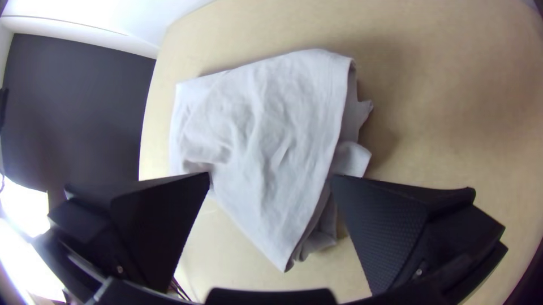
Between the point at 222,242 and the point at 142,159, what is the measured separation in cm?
48.1

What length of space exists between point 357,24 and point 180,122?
0.894 feet

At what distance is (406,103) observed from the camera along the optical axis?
5.24 inches

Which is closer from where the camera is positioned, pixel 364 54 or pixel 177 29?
pixel 364 54

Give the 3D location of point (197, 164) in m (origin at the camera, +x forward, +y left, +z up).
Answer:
(0.229, 0.091, -0.045)

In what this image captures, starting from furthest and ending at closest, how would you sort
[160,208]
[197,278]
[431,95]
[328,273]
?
1. [197,278]
2. [328,273]
3. [431,95]
4. [160,208]

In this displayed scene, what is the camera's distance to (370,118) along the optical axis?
153 millimetres

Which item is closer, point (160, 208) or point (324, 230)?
point (160, 208)

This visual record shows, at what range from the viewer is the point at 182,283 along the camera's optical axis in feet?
1.218

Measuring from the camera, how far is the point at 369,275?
0.196ft

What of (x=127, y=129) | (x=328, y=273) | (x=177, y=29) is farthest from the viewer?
(x=127, y=129)

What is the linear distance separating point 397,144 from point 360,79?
67 mm

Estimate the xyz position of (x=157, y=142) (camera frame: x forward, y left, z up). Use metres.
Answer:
(0.459, 0.304, -0.035)

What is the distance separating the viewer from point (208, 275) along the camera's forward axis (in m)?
0.287

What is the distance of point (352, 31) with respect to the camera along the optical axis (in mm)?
165

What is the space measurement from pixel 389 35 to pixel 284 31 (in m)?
0.126

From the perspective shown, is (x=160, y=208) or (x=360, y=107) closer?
(x=160, y=208)

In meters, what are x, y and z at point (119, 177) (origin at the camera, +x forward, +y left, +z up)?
(1.251, 1.295, -0.413)

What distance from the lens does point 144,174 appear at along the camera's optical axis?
538mm

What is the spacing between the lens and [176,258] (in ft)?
0.217

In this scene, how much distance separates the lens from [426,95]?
121mm

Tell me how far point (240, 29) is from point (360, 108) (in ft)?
0.742

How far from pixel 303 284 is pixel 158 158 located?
1.473 ft
